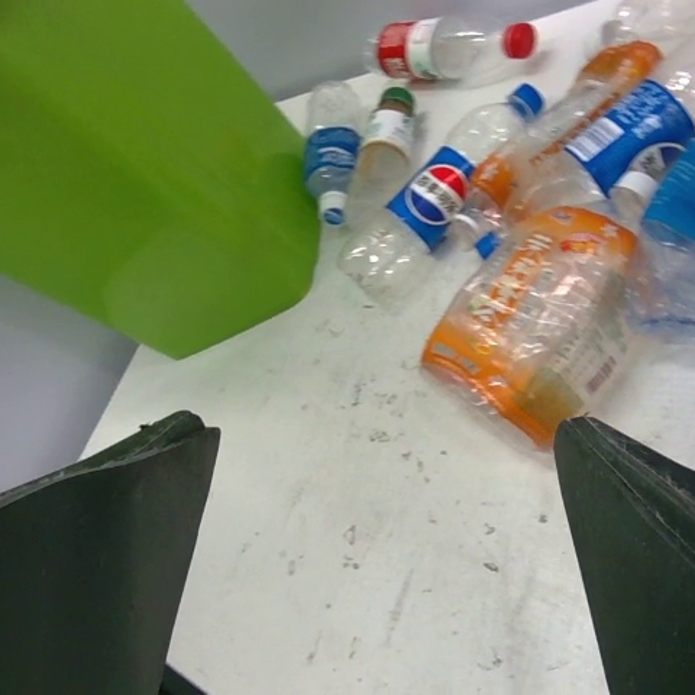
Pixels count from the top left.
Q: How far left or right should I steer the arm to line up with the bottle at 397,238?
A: Right by 0.6 cm
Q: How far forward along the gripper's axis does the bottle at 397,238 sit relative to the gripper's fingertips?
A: ~33.7 cm
